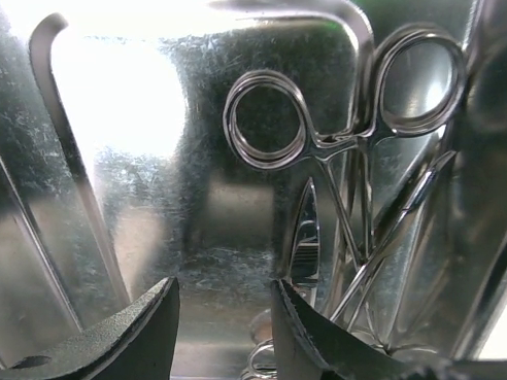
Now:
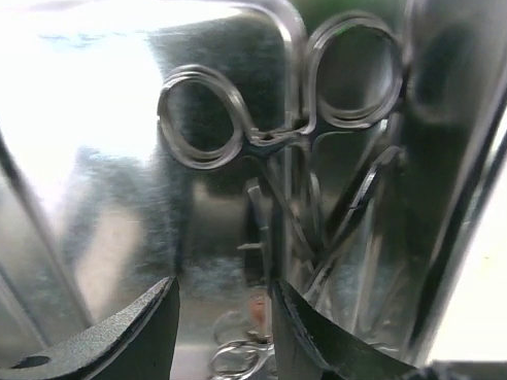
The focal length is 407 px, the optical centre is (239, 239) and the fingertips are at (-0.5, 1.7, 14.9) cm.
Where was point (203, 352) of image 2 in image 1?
[240, 349]
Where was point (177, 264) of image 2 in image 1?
[226, 260]
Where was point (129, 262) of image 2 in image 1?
[176, 257]
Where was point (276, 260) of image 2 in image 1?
[324, 258]
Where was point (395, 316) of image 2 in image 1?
[433, 318]
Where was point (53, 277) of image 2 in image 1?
[102, 271]
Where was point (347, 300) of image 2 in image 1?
[387, 300]
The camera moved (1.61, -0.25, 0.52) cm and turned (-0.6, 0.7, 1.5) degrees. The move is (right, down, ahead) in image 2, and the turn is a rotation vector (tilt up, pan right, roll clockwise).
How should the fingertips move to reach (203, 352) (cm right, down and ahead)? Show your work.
Same point in image 1: (240, 349)
Lens distortion: small
Corrected for the turn = (240, 349) rotated by (0.6, -0.7, -1.5) degrees = (238, 344)
Disparity in x = 238 − 203 = 35 px
Pixels from centre = 238 − 239 = -1 px
Depth = (focal length × move right − pixels from centre × move ahead) / disparity = (407 × 1.61 − (-1) × 0.52) / 35 = (655.27 − (-0.52)) / 35 = 655.79 / 35 = 18.7 cm
Right of the camera = (x − centre x) × depth / focal length = (203 − 239) × 18.7 / 407 = -1.7 cm
Down from the camera = (y − centre y) × depth / focal length = (352 − 239) × 18.7 / 407 = 5.2 cm
From the fingertips = (right, down, depth) − fingertips = (-1.7, 5.2, 18.7) − (-0.5, 1.7, 14.9) = (-1.2, 3.5, 3.8) cm
Between the fingers? no
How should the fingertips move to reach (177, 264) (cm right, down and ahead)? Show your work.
Same point in image 1: (226, 260)
Lens distortion: small
Corrected for the turn = (226, 260) rotated by (0.6, -0.7, -1.5) degrees = (222, 256)
Disparity in x = 222 − 177 = 45 px
Pixels from centre = 222 − 239 = -17 px
Depth = (focal length × move right − pixels from centre × move ahead) / disparity = (407 × 1.61 − (-17) × 0.52) / 45 = (655.27 − (-8.84)) / 45 = 664.11 / 45 = 14.8 cm
Right of the camera = (x − centre x) × depth / focal length = (177 − 239) × 14.8 / 407 = -2.3 cm
Down from the camera = (y − centre y) × depth / focal length = (264 − 239) × 14.8 / 407 = 0.9 cm
From the fingertips = (right, down, depth) − fingertips = (-2.3, 0.9, 14.8) − (-0.5, 1.7, 14.9) = (-1.8, -0.8, -0.1) cm
Between the fingers? maybe
